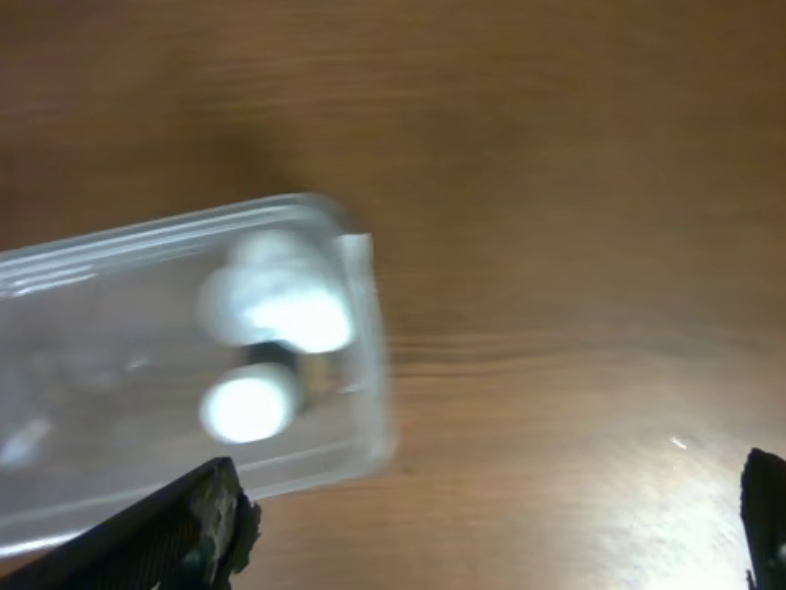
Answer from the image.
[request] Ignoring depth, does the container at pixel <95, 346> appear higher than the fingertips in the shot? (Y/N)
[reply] Y.
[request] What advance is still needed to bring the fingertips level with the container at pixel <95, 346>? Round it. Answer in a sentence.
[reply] Along the gripper's pointing direction, the container at pixel <95, 346> lies ahead of the fingertips by 22 centimeters.
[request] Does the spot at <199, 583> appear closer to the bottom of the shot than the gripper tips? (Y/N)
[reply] Y.
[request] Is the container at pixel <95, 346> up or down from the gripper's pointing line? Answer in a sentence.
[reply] For pointing at the container at pixel <95, 346>, the required vertical shift in the end effector's frame is down.
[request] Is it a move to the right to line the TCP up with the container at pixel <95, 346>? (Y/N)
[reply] N
